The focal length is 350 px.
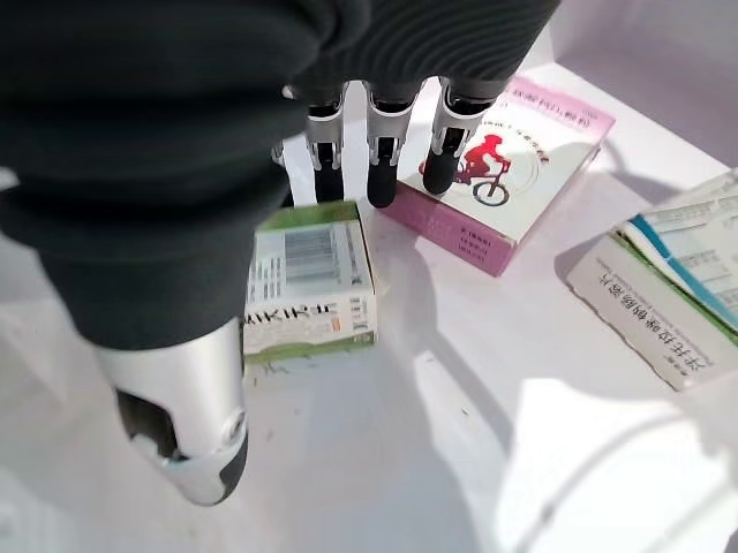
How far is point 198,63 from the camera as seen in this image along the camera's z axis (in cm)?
4.1

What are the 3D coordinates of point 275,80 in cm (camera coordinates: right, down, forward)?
(-1.2, -2.7, 4.8)

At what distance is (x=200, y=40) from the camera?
40 mm

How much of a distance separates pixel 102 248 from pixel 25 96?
18 mm

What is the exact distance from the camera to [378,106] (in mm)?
116

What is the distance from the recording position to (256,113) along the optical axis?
4.7 cm

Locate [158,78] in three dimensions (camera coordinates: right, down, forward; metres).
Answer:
(-0.023, -0.023, 0.040)

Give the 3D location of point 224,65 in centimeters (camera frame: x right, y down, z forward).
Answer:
(-1.7, -2.6, 4.3)

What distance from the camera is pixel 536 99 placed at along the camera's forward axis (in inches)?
8.64

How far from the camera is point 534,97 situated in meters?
0.220

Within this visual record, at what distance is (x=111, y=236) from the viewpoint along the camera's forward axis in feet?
0.150

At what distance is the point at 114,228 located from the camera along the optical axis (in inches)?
1.80

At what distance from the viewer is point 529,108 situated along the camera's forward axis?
0.709ft
